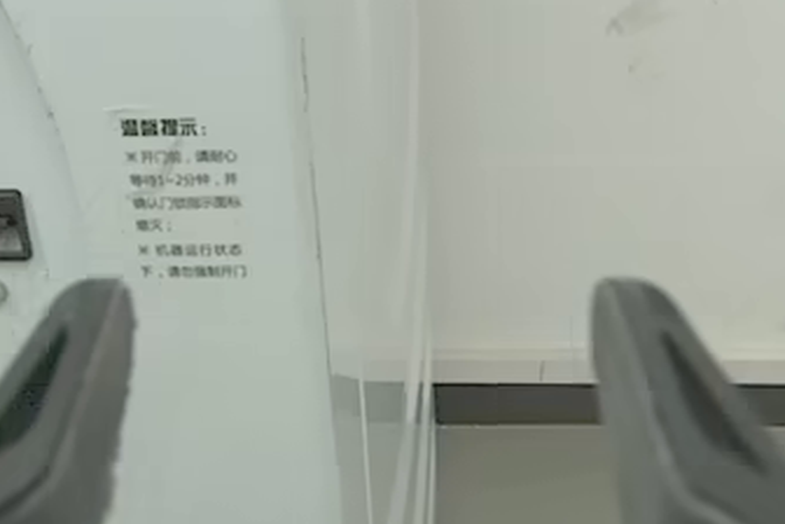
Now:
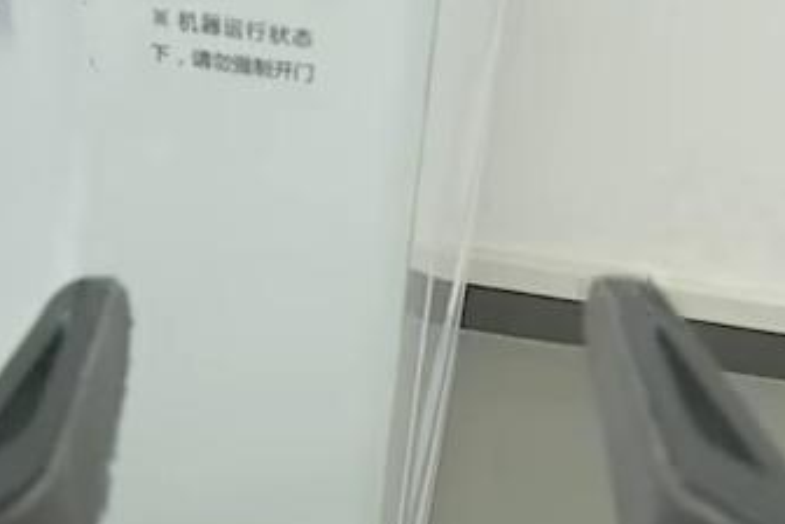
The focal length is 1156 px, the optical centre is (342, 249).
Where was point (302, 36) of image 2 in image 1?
[235, 249]
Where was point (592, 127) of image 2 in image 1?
[523, 229]
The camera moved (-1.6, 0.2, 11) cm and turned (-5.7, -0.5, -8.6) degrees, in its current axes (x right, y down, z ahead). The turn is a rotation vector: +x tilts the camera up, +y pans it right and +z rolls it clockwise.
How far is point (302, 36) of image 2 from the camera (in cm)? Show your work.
In image 1: (235, 249)
Lens distortion: small
Without the rotation = (235, 249) rotated by (5.7, 0.5, 8.6) degrees = (254, 119)
Parallax in y = 119 − 36 = 83 px
Pixels from centre = 119 − 249 = -130 px
Depth = (focal length × move down − pixels from centre × move ahead) / parallax = (1156 × 0.2 − (-130) × 11) / 83 = (231.2 − (-1430)) / 83 = 1661.2 / 83 = 20.0 cm
